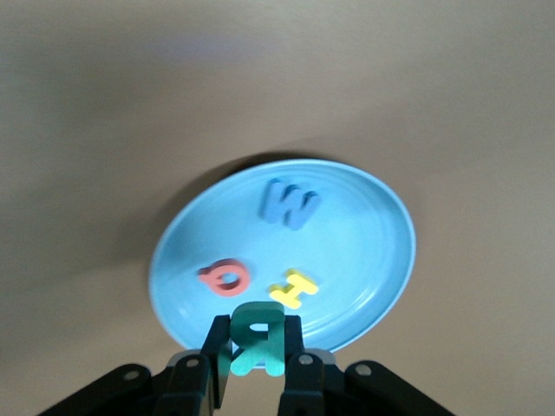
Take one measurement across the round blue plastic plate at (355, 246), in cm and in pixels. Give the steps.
True size ≈ 18.8 cm
Opposite edges: (155, 252), (414, 256)
Size in the image = √((414 - 155)² + (256 - 252)²) = 259 px
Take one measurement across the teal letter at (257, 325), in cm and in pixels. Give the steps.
True size ≈ 2.9 cm
Opposite edges: (257, 302), (257, 364)
Size in the image = 364 - 302 = 62 px
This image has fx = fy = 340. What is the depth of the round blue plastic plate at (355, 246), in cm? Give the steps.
Depth = focal length × true size / size in the image = 340 × 18.8 / 259 = 24.7 cm
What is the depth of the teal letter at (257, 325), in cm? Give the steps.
Depth = focal length × true size / size in the image = 340 × 2.9 / 62 = 15.9 cm
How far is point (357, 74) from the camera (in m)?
0.20
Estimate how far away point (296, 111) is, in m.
0.21
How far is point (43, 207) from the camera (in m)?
0.21
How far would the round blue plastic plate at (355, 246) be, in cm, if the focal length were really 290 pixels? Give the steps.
Depth = focal length × true size / size in the image = 290 × 18.8 / 259 = 21.1 cm
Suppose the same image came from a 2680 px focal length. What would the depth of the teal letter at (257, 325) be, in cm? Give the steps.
Depth = focal length × true size / size in the image = 2680 × 2.9 / 62 = 125.4 cm
